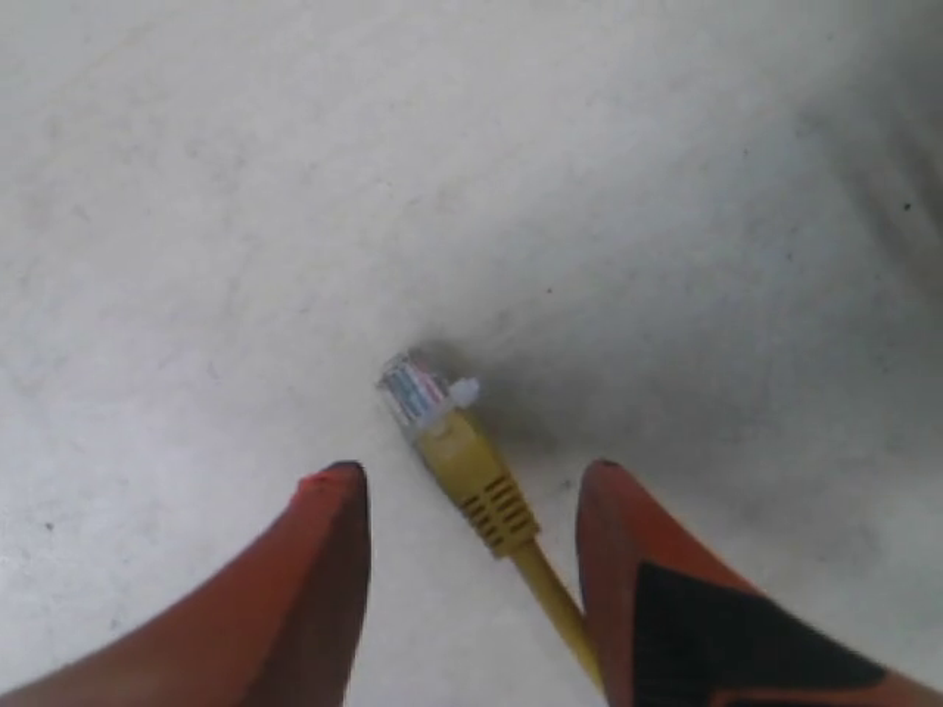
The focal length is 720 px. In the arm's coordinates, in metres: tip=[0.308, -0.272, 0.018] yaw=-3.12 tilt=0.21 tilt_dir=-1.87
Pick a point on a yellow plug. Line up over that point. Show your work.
Yellow plug: pixel (466, 464)
Going straight down, the gripper lands at: (478, 513)
Error right in the image ≈ -0.002 m
Error up in the image ≈ 0.009 m
Image right, in the arm's axes = (cos(yaw), sin(yaw)) = (cos(-3.12), sin(-3.12)) = (-1.000, -0.022)
Image up, in the arm's axes = (-sin(yaw), cos(yaw)) = (0.022, -1.000)
Move = error right × image right + error up × image up = -0.002 × (-1.000, -0.022) + 0.009 × (0.022, -1.000) = (0.002, -0.009) m
Goal = tip + move = (0.308, -0.272) + (0.002, -0.009) = (0.310, -0.281) m
Length of the move = √(0.002² + (-0.009)²) = 0.009 m
Lined up to begin with (within 0.02 m)? 0.009 < 0.02, so yes
